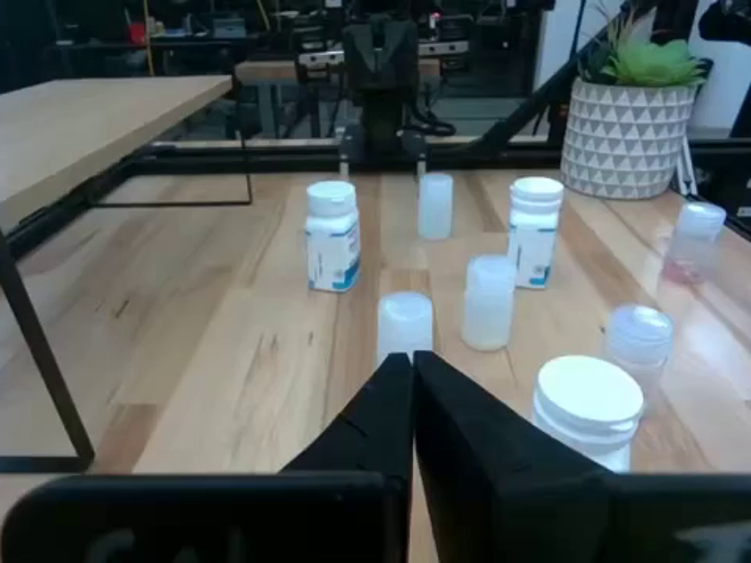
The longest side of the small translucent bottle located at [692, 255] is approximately seven centimetres.
